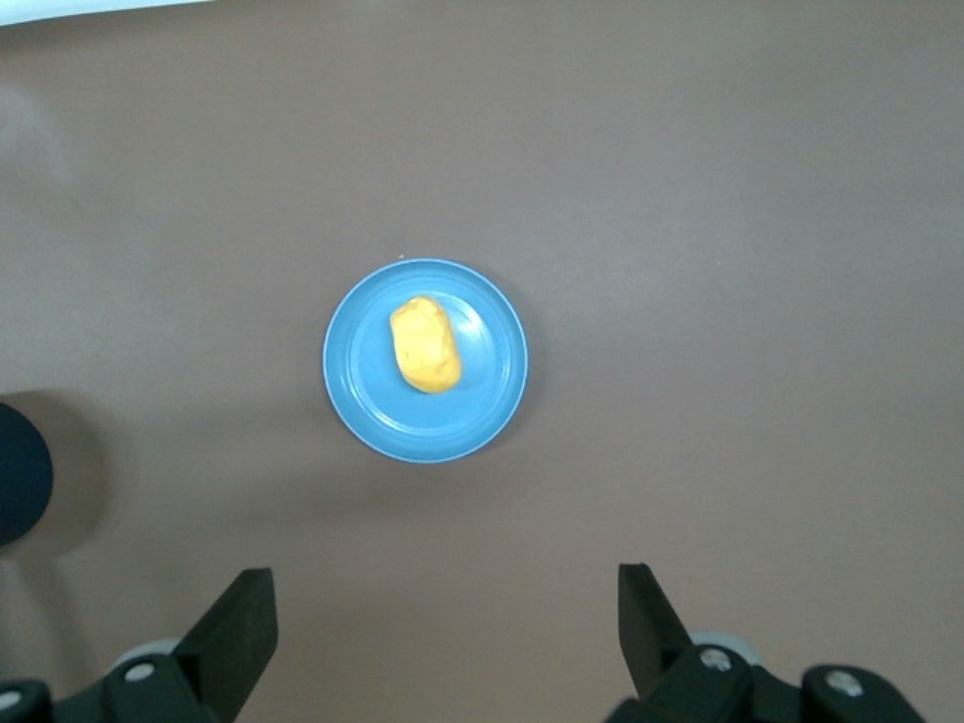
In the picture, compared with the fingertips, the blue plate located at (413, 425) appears higher.
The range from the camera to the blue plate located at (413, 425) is 58 cm.
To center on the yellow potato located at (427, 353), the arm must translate left.
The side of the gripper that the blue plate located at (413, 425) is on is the left.
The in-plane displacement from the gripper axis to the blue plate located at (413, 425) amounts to 6 cm left and 5 cm down.
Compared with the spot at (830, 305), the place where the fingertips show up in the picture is lower.
